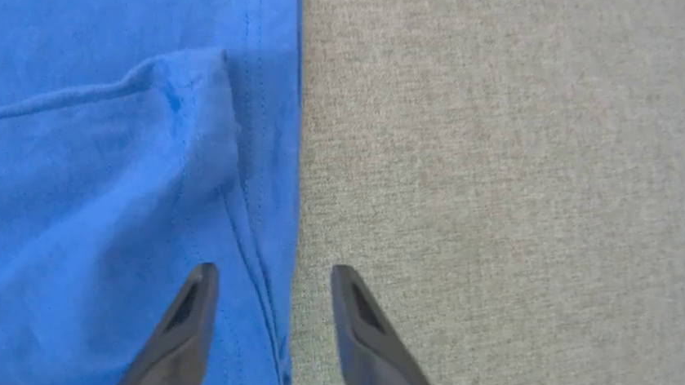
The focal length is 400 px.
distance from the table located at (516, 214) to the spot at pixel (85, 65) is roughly 16 centimetres
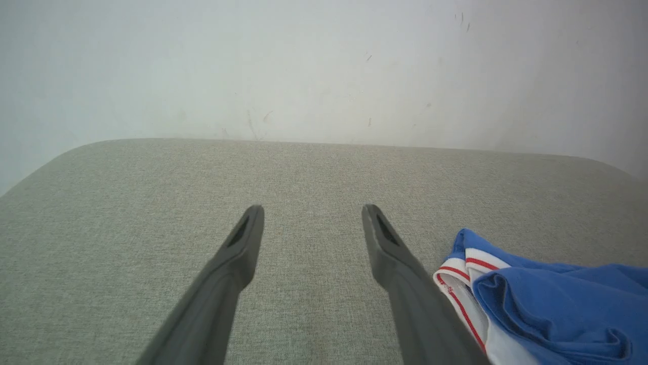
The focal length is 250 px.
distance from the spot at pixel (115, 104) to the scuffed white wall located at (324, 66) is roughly 45 centimetres
